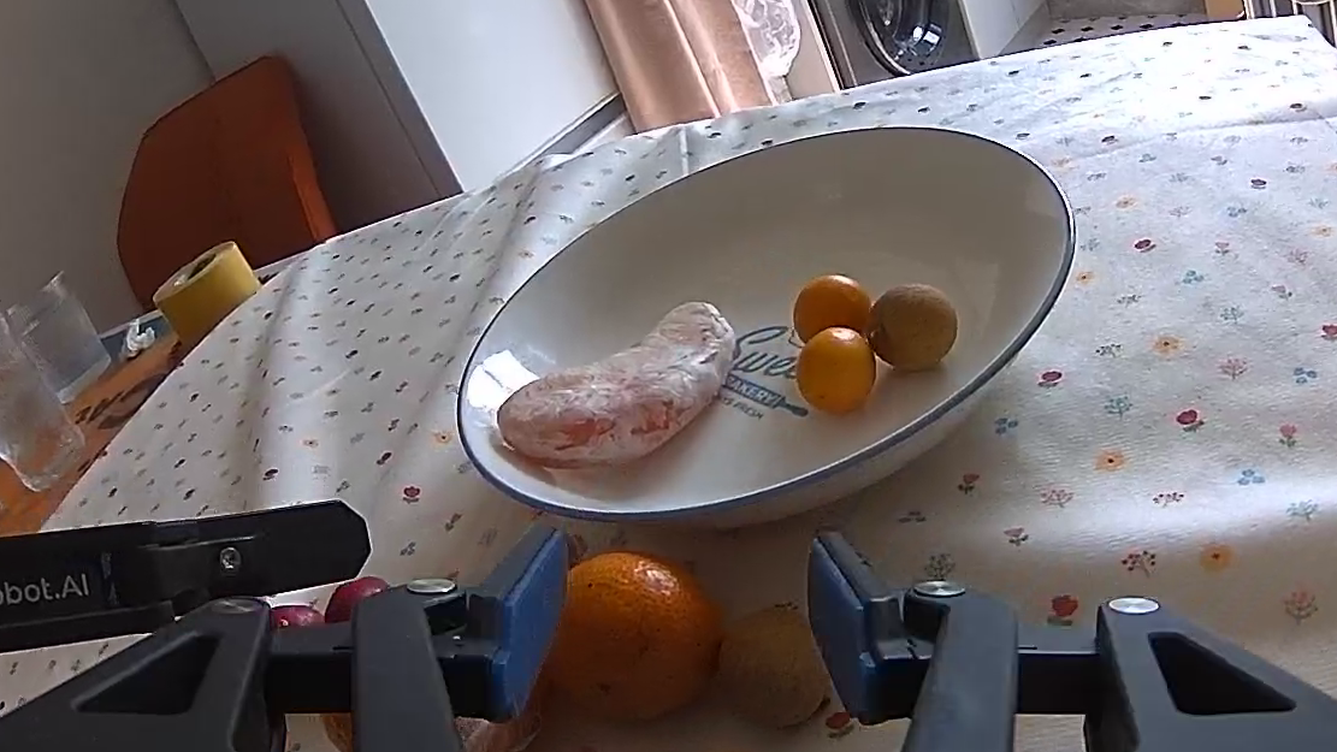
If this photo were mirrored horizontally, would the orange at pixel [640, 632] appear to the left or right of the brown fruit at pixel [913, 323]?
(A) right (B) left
(A) right
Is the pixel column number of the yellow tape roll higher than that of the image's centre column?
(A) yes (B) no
(B) no
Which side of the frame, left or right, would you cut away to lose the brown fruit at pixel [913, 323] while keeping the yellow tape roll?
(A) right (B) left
(A) right
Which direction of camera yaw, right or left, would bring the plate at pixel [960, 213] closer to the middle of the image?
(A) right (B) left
(A) right
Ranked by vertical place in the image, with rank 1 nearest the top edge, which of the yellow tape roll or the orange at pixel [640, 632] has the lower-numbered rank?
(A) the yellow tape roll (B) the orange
(A) the yellow tape roll
